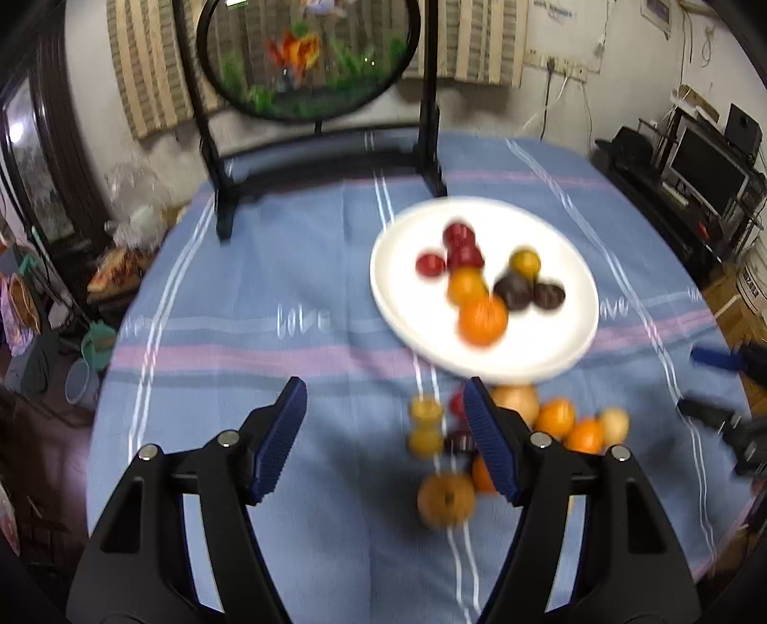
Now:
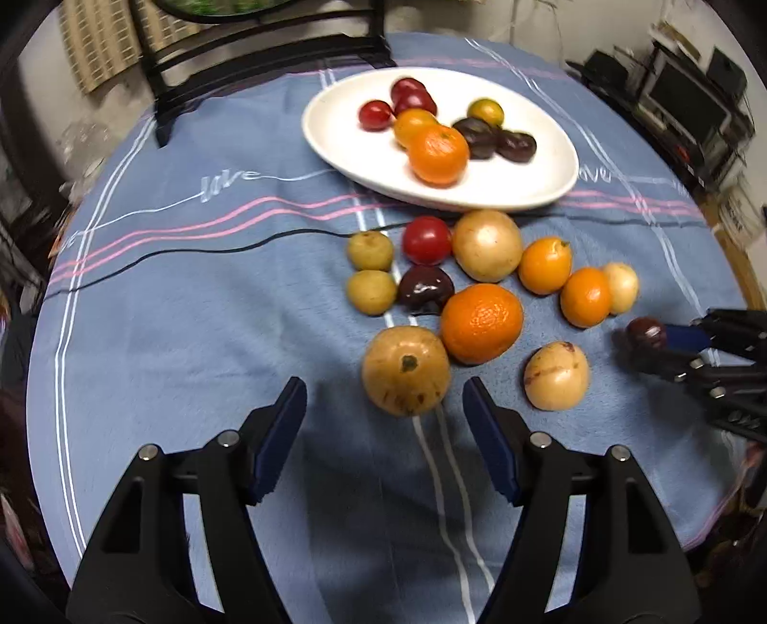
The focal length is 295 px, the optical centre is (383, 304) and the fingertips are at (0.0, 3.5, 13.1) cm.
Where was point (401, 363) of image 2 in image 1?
[445, 498]
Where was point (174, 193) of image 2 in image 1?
[246, 312]
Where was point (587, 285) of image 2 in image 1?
[584, 434]
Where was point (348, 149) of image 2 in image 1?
[408, 303]
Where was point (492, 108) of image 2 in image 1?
[530, 261]
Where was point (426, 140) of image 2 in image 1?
[474, 315]
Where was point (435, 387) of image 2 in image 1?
[464, 511]
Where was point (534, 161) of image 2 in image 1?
[562, 310]
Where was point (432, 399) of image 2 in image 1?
[461, 519]
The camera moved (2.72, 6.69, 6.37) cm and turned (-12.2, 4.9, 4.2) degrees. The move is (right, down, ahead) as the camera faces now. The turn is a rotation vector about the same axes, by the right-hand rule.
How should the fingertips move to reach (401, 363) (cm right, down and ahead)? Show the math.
Same point in image 1: (445, 498)
Lens distortion: too large to triangulate
Estimated depth: about 13.4 cm
Right of the camera = (x - centre x) * depth / focal length = (401 - 383) * 13.4 / 295 = 0.8 cm
Down from the camera = (y - centre y) * depth / focal length = (363 - 304) * 13.4 / 295 = 2.7 cm
Offset = (right, down, depth) - fingertips = (0.8, 2.7, 13.4) - (0.0, 3.5, 13.1) = (0.8, -0.8, 0.3) cm
Is that point where the fingertips would close? maybe
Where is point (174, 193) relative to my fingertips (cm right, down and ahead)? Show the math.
Same point in image 1: (246, 312)
Lens distortion: too large to triangulate
Estimated depth: about 22.0 cm
Right of the camera: about -20.5 cm
Down from the camera: about -10.9 cm
Offset = (right, down, depth) - fingertips = (-20.5, -10.9, 22.0) - (0.0, 3.5, 13.1) = (-20.5, -14.4, 8.9) cm
Is that point where the fingertips would close? no
